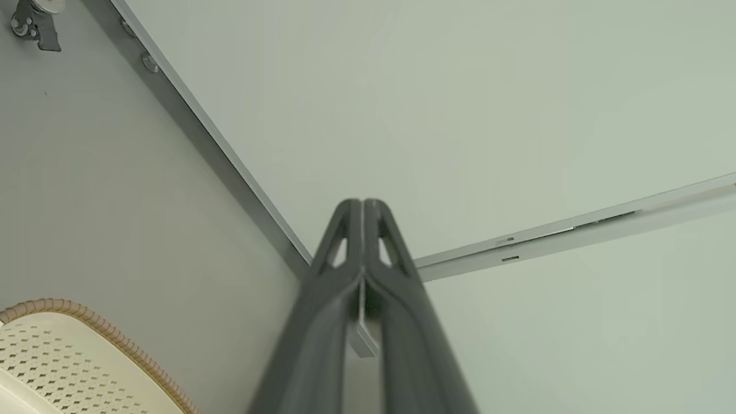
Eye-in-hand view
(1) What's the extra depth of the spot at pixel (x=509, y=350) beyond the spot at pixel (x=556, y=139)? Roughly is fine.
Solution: 39 centimeters
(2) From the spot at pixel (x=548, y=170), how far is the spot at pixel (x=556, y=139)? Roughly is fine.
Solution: 6 centimeters
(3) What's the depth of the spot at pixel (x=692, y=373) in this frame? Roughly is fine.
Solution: 115 centimeters
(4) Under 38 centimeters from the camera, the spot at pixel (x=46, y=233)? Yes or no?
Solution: no
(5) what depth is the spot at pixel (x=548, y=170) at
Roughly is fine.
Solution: 79 centimeters
